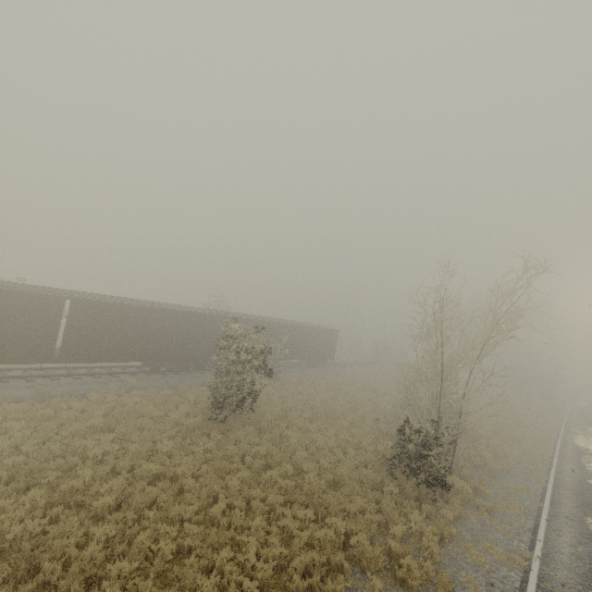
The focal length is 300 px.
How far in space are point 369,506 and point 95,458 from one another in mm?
10178

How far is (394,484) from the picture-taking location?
12.5 meters

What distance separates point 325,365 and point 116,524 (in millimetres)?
29669

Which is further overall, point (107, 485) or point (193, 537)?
point (107, 485)

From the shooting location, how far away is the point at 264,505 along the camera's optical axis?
981 centimetres

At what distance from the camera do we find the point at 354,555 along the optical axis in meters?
8.82

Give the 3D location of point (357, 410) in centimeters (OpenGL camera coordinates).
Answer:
(456, -846, -2192)

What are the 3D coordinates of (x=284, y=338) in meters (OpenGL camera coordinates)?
(-1.03, -3.76, -26.47)

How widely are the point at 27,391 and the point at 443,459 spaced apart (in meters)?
20.3

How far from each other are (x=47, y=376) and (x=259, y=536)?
15297 mm

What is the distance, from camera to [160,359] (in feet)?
66.5

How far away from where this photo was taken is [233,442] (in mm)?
13922

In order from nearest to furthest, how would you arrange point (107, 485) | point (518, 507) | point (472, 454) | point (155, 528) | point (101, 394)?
point (155, 528), point (107, 485), point (518, 507), point (101, 394), point (472, 454)

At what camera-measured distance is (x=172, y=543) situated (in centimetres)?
787

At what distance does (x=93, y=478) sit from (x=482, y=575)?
12.6 meters

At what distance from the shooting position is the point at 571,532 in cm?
1142

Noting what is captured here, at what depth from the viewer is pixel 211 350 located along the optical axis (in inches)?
912

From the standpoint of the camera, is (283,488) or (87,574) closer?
(87,574)

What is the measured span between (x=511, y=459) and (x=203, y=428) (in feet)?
61.0

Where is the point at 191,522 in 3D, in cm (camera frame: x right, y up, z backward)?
(-319, -686, -898)

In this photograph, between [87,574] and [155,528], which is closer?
[87,574]

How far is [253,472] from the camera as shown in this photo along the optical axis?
40.1 ft

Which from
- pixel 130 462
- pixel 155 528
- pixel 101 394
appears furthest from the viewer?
pixel 101 394
